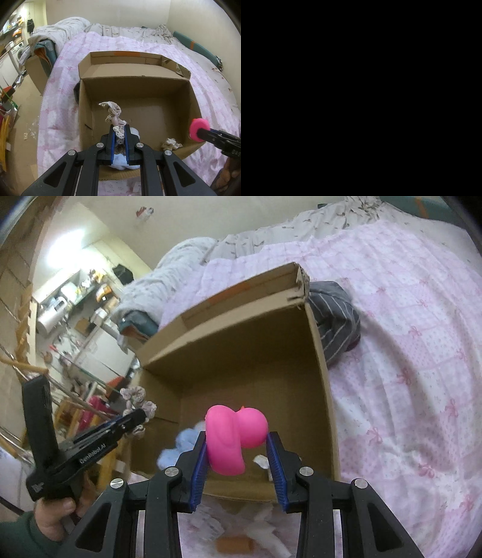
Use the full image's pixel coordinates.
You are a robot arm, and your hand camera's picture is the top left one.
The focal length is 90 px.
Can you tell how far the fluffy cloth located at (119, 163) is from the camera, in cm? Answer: about 13.4cm
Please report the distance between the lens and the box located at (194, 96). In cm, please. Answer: about 19.1cm
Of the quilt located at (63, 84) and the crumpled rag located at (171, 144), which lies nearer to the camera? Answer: the crumpled rag
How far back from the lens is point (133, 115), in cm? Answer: about 25.3cm
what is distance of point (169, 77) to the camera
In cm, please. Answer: about 19.4cm
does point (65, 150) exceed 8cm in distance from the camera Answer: yep
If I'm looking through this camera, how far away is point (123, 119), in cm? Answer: about 24.6cm
